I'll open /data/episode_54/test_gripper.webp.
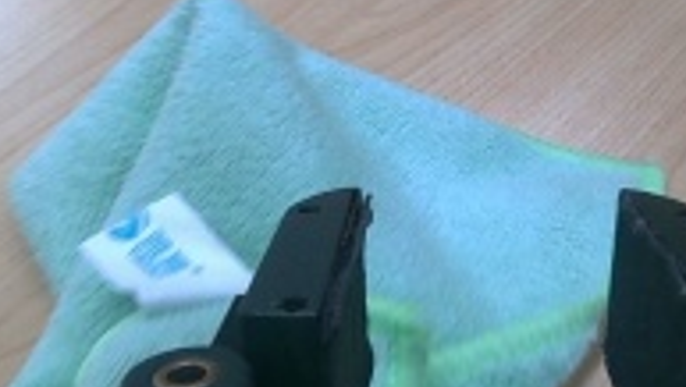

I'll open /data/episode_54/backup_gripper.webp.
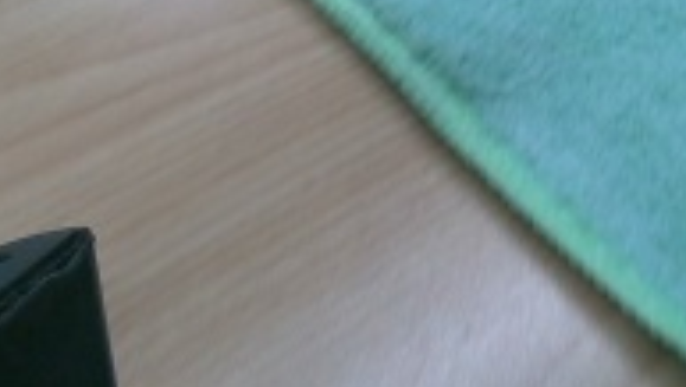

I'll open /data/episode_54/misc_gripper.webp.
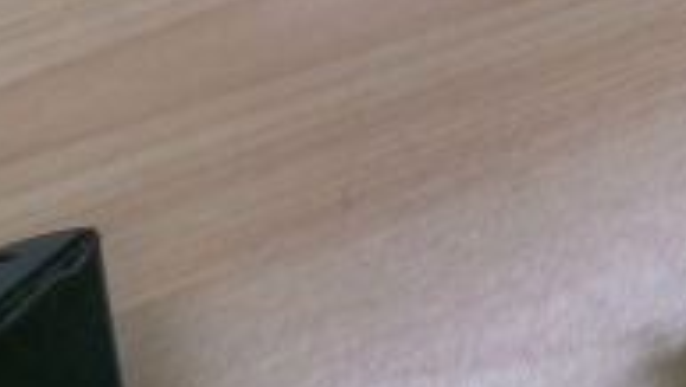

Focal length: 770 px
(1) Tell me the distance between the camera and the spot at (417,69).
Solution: The spot at (417,69) is at a depth of 11.8 centimetres.
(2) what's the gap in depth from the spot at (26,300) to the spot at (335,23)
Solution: The extra depth of the spot at (335,23) over the spot at (26,300) is 5.1 centimetres.
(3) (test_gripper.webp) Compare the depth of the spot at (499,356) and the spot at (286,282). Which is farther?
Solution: Comparing how far the spot at (499,356) and the spot at (286,282) are from the camera, the farther is the spot at (499,356).
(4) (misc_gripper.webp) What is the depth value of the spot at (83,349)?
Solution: The spot at (83,349) has a depth from the camera of 8.1 centimetres.
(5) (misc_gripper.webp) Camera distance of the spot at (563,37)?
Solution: The depth of the spot at (563,37) is 11.9 centimetres.
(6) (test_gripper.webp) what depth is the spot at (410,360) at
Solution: Measured from the camera, the spot at (410,360) is 16.5 centimetres away.
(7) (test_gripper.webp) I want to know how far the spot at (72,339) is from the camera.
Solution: The range from the camera to the spot at (72,339) is 17.7 centimetres.
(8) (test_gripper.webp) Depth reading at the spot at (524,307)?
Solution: The z-distance from the camera to the spot at (524,307) is 17.9 centimetres.
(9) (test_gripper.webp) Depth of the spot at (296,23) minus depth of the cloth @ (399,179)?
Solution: Relative to the camera, the spot at (296,23) is deeper than the cloth @ (399,179) by 3.8 centimetres.
